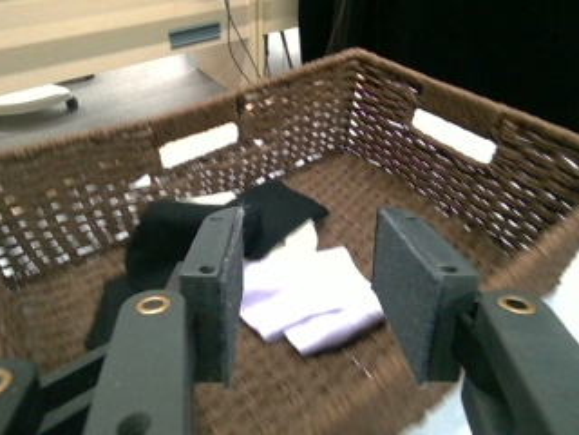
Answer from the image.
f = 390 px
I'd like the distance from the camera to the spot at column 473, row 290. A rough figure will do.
7 centimeters
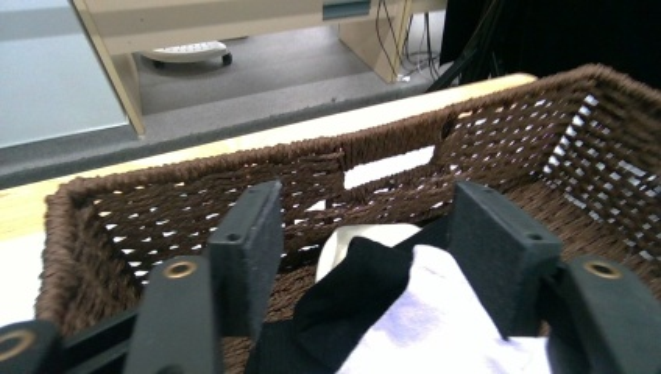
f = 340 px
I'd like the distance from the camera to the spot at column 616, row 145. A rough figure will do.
27 centimeters
